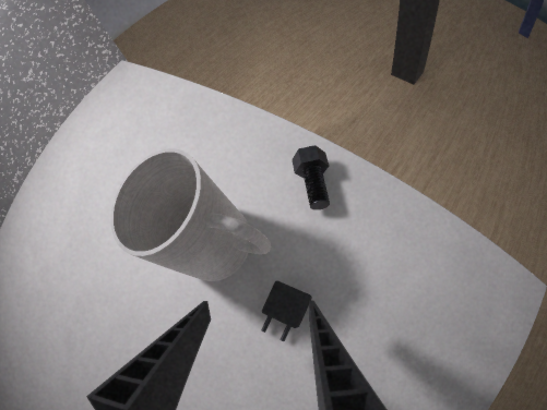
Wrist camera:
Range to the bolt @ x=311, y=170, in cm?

That's 25.0 cm.

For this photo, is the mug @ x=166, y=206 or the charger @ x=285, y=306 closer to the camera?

The charger is nearer the lens.

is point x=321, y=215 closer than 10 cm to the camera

No

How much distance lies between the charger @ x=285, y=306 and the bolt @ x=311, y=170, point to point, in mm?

Around 130 mm, point to point.

